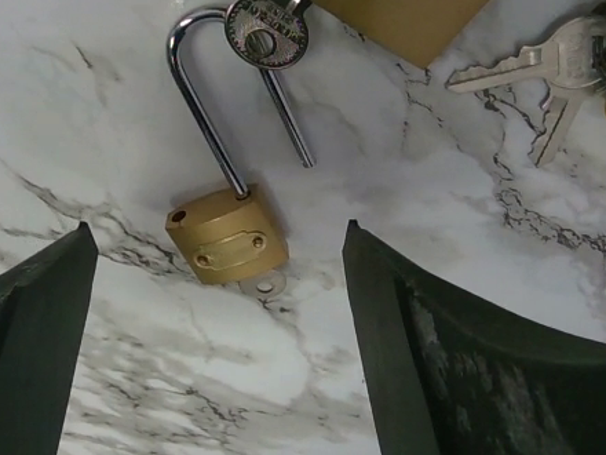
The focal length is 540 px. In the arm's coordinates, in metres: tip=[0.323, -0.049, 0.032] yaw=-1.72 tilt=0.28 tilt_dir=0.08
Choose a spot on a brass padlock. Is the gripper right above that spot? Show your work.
Brass padlock: pixel (227, 233)
Where the gripper would land: (219, 222)
Offset right in the picture ≈ 0.003 m
Offset up in the picture ≈ -0.005 m
Picture right, in the arm's axes = (cos(yaw), sin(yaw)) = (cos(-1.72), sin(-1.72)) = (-0.149, -0.989)
Picture up, in the arm's axes = (-sin(yaw), cos(yaw)) = (0.989, -0.149)
Move = offset right × picture right + offset up × picture up = 0.003 × (-0.149, -0.989) + (-0.005) × (0.989, -0.149) = (-0.005, -0.002) m
New position = tip + move = (0.323, -0.049) + (-0.005, -0.002) = (0.318, -0.051) m
Distance to move = √((-0.005)² + (-0.002)²) = 0.005 m
Lined up (within 0.02 m)? 0.005 < 0.02, so yes
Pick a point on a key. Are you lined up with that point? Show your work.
Key: pixel (267, 31)
Where the gripper would land: (219, 222)
Offset right in the picture ≈ 0.013 m
Offset up in the picture ≈ 0.057 m
Picture right, in the arm's axes = (cos(yaw), sin(yaw)) = (cos(-1.72), sin(-1.72)) = (-0.149, -0.989)
Picture up, in the arm's axes = (-sin(yaw), cos(yaw)) = (0.989, -0.149)
Move = offset right × picture right + offset up × picture up = 0.013 × (-0.149, -0.989) + 0.057 × (0.989, -0.149) = (0.054, -0.021) m
New position = tip + move = (0.323, -0.049) + (0.054, -0.021) = (0.377, -0.070) m
Distance to move = √(0.054² + (-0.021)²) = 0.058 m
Lined up (within 0.02 m)? 0.058 ≥ 0.02, so no
